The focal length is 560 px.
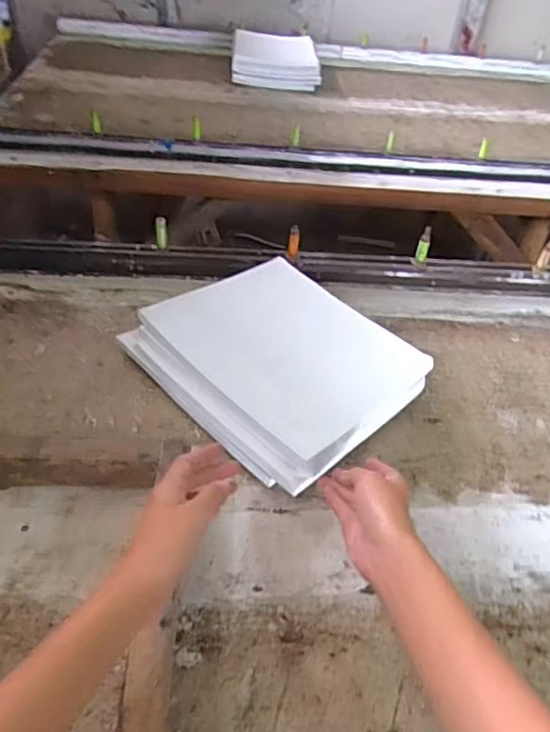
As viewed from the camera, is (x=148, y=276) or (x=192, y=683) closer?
(x=192, y=683)

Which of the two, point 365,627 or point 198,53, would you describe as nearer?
point 365,627

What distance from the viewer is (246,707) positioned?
1.357 feet

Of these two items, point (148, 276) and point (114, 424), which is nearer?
point (114, 424)

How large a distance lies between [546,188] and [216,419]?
91.7 centimetres

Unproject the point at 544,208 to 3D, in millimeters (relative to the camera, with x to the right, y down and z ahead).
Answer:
(570, -334, 1182)

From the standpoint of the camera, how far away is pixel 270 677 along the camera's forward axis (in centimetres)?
43.0

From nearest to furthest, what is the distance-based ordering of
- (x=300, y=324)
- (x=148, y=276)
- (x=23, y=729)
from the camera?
(x=23, y=729) → (x=300, y=324) → (x=148, y=276)

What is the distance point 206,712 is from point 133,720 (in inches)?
2.83

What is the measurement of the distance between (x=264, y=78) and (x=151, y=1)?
2.915 feet

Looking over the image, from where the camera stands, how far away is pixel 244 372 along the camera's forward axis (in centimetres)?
61.6

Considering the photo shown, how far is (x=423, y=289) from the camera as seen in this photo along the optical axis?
2.765ft

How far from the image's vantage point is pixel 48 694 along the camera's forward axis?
27.8 cm

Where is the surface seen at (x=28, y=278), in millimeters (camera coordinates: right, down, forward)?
(-350, -124, 793)

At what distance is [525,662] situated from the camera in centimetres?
45.4

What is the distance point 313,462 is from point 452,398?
229mm

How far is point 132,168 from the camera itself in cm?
107.3

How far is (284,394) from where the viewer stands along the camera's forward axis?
1.954 feet

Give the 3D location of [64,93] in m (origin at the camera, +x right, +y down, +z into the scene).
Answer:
(-0.500, -0.648, 1.328)

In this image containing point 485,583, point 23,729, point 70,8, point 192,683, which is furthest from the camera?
point 70,8

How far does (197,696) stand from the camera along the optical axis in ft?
1.363

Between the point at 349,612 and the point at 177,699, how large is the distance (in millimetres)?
152

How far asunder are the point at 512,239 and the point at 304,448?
0.968 metres
